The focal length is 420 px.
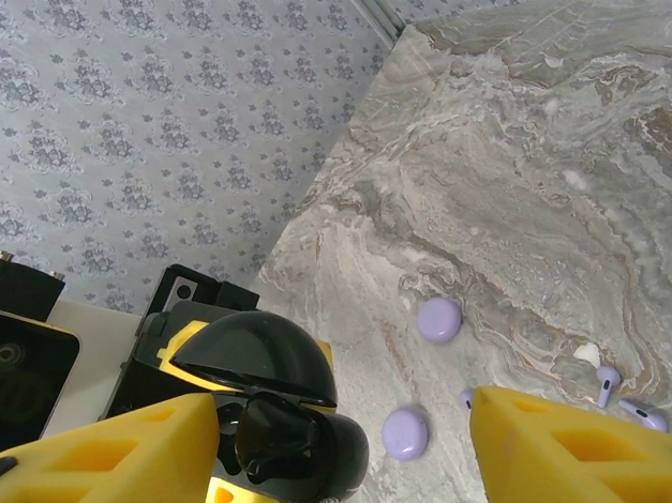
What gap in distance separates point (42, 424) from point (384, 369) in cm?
38.7

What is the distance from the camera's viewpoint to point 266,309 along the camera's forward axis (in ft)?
2.264

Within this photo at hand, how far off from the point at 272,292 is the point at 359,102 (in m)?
0.429

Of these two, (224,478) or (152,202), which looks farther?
(152,202)

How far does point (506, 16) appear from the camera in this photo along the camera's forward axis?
1.966ft

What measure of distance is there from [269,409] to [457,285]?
406 millimetres

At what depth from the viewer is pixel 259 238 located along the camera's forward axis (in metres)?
0.811

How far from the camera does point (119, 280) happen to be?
0.686m

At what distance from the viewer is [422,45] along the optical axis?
712 millimetres

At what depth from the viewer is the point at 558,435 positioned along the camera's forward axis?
6.9 centimetres

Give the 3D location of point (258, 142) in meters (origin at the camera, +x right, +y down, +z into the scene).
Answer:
(-0.139, -0.196, 0.753)

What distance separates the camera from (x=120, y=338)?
17.0cm

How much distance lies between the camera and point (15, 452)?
6.7cm

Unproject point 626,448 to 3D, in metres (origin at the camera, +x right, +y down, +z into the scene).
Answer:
(0.046, 0.031, 0.065)

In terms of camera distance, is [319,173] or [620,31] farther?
[319,173]

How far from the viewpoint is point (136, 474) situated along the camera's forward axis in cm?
6.0

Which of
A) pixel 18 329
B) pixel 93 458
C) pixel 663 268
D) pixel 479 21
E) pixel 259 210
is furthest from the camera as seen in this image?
pixel 259 210

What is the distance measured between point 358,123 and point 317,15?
210mm

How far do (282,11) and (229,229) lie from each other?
39.0 cm

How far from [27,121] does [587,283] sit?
701mm

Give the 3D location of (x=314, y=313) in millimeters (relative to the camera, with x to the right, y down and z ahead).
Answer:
(-31, 89, 606)

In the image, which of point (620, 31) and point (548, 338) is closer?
point (548, 338)

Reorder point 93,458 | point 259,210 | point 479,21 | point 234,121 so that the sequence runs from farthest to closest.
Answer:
point 259,210
point 234,121
point 479,21
point 93,458
